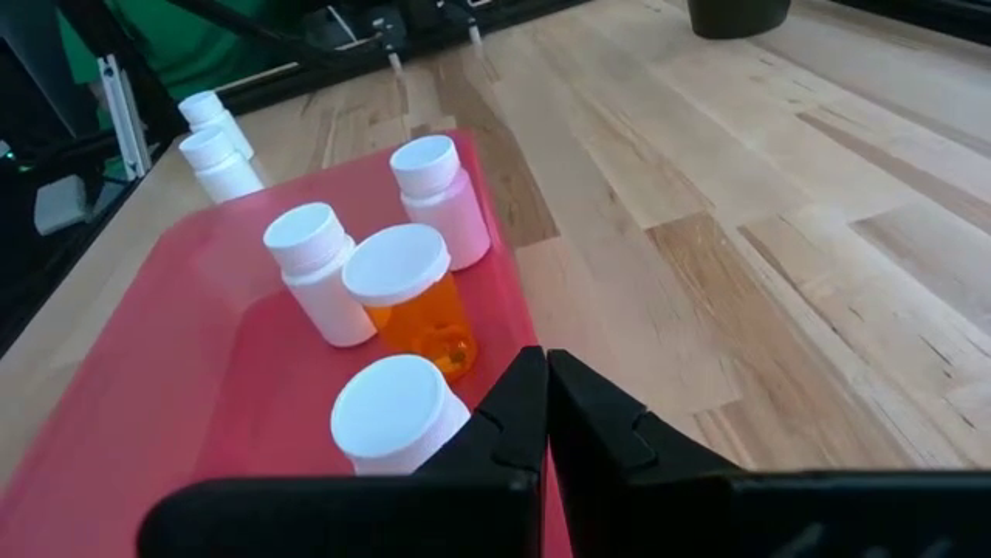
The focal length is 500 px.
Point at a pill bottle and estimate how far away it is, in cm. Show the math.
Pixel: (397, 268)
Endpoints: (372, 320), (458, 292)
Apparent size = sqrt((458 - 372)**2 + (320 - 292)**2) = 90 px
Real size ~ 3.8 cm
Depth = focal length * real size / apparent size = 500 * 3.8 / 90 = 21.1 cm
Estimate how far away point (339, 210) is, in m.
0.309
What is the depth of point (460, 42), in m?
0.662
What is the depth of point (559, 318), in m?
0.256
